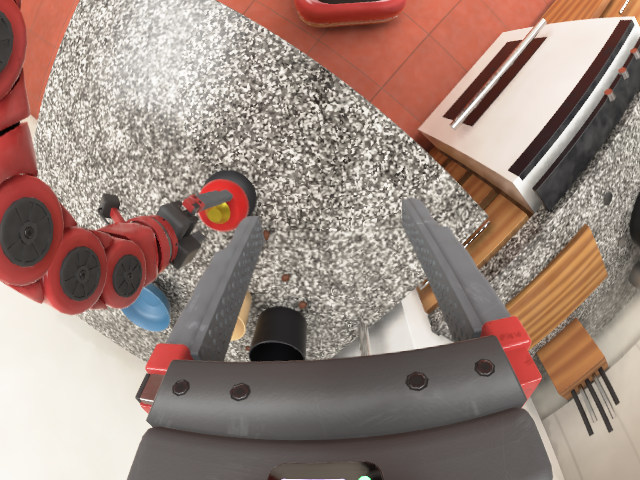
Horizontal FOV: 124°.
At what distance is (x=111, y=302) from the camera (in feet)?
0.664

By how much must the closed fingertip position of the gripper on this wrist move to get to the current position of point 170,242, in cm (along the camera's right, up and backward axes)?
(-17.1, -1.4, -13.0)

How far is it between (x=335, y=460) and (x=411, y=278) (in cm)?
59.0

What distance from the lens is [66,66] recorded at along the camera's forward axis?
37.0 cm

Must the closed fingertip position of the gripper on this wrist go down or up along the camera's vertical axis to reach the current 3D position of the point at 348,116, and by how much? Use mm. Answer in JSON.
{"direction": "up", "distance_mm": 187}

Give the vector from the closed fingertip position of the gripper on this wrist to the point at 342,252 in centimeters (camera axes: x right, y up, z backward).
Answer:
(3.7, -3.5, -40.1)

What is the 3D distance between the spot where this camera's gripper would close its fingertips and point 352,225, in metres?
0.377

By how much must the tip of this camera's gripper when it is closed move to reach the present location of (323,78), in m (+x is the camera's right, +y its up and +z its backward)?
(-0.001, 0.242, -0.248)

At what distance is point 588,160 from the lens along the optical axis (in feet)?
1.509

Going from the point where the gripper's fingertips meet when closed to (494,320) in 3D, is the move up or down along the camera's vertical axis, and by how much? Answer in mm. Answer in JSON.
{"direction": "down", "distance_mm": 34}

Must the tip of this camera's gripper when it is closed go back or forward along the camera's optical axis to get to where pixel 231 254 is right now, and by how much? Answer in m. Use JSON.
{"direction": "back", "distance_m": 0.038}

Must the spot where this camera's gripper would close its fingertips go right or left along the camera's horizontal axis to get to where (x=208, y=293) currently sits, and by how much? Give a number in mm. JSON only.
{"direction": "left", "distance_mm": 49}

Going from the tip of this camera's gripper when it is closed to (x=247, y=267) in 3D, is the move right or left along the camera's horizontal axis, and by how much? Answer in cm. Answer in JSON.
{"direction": "left", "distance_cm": 4.1}

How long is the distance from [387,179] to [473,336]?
44.8 cm

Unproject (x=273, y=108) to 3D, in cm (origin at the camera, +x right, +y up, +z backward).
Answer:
(-7.5, 21.2, -44.0)

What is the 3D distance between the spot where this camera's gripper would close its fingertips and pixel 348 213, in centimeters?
36.6

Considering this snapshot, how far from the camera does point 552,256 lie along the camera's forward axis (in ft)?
1.860

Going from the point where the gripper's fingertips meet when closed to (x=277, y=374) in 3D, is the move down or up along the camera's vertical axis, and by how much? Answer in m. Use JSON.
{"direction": "down", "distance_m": 0.041}

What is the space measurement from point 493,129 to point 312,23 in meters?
0.822

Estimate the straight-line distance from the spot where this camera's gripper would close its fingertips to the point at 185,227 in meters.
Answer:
0.218
